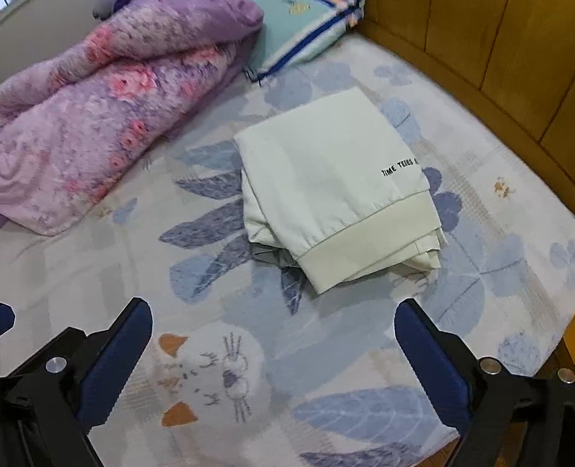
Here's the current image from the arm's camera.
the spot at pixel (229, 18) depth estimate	56.3 cm
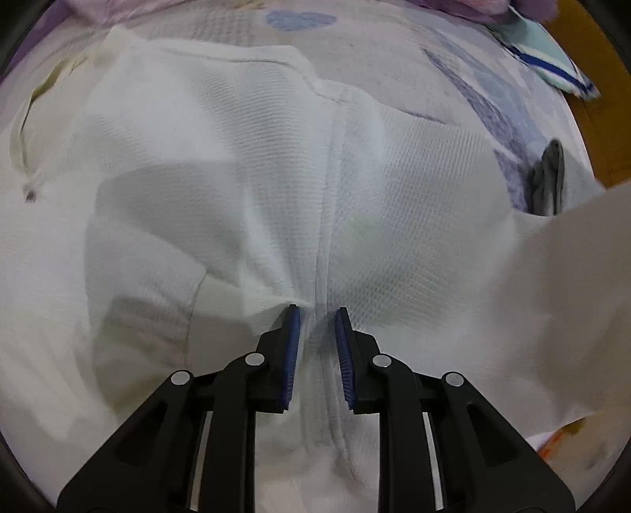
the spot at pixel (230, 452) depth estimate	4.2 cm
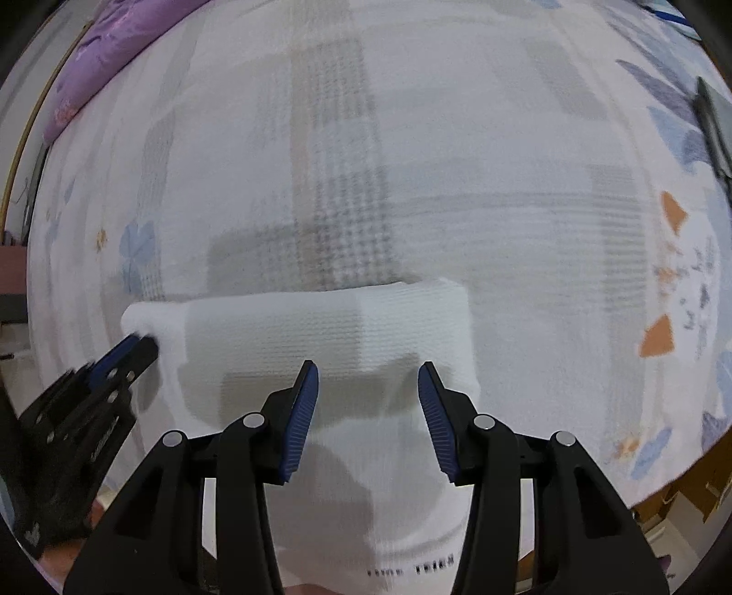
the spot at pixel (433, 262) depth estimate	17.7 cm
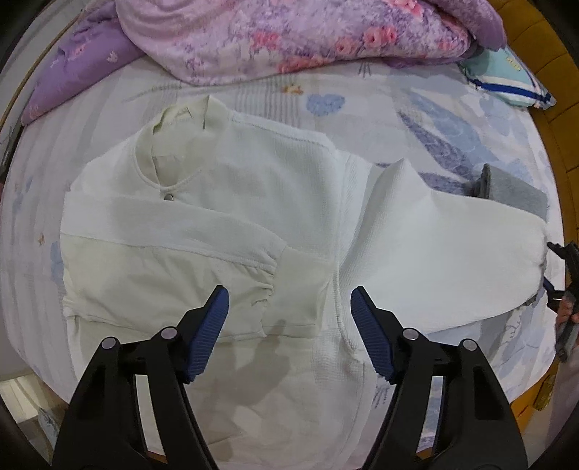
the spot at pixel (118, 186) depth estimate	24.1 cm
